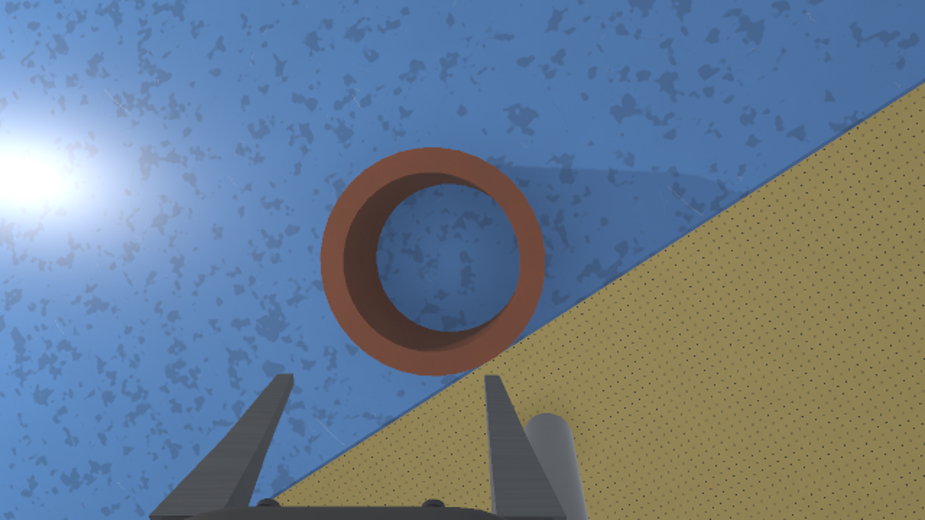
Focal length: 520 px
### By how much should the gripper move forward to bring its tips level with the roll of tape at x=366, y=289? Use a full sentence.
In the gripper's forward direction, the gap from the tips to the roll of tape at x=366, y=289 measures 8.1 cm.

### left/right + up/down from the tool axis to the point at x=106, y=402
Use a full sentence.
The in-plane displacement between the gripper axis and the point at x=106, y=402 amounts to 17.9 cm to the left and 9.7 cm down.

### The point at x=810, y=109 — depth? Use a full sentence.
The point at x=810, y=109 sits 24.0 cm from the camera.

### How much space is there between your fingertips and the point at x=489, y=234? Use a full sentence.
The gap between the jaw tips and the point at x=489, y=234 is about 11.4 cm.

